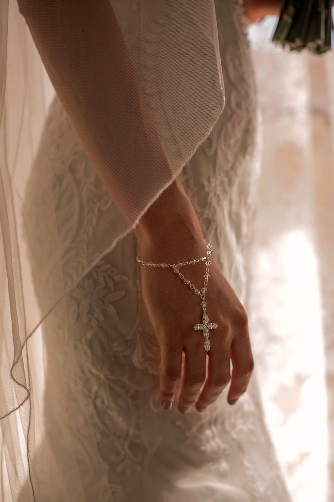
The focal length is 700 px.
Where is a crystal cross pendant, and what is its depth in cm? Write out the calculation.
Location: (206, 330)
Edges: (204, 313), (207, 351)
Size in pixels = sqrt((207 - 204)**2 + (351 - 313)**2) = 38 px
Actual size ~ 3.1 cm
Distance = focal length * actual size / size in pixels = 700 * 3.1 / 38 = 57.1 cm
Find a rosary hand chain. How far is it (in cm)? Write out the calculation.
Location: (197, 291)
Edges: (180, 262), (209, 349)
Size in pixels = sqrt((209 - 180)**2 + (349 - 262)**2) = 92 px
Actual size ~ 7.4 cm
Distance = focal length * actual size / size in pixels = 700 * 7.4 / 92 = 56.3 cm
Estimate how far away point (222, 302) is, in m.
0.57
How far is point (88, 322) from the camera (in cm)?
60.6
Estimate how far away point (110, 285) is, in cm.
60.6
